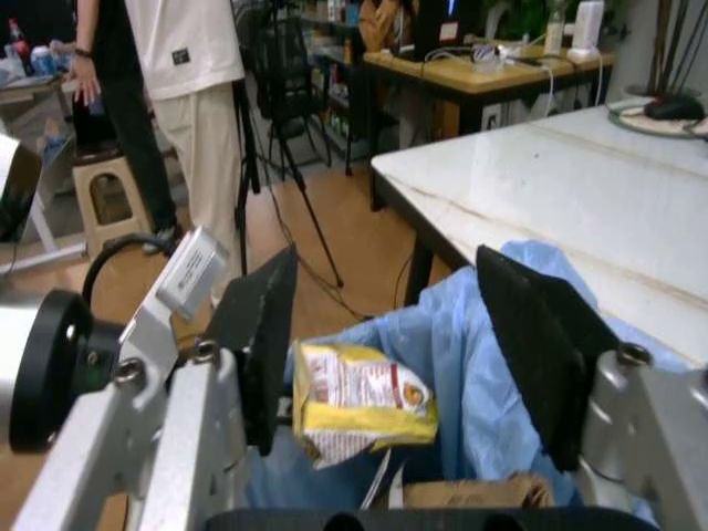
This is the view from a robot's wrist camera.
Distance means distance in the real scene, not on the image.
| dist the point at column 405, row 208 to the point at column 439, row 61 | 125.8 cm. |
| range delta the point at column 439, row 61 minus the point at column 701, row 342 | 132.1 cm. |
| the point at column 540, row 76 depth (from camera) | 139.8 cm. |
| the point at column 606, row 158 depth (from camera) | 66.0 cm. |
| line length the point at column 545, row 206 to the point at column 512, row 71 | 108.6 cm. |
| closest between the point at column 512, row 71 and the point at column 405, row 208 | The point at column 405, row 208. |
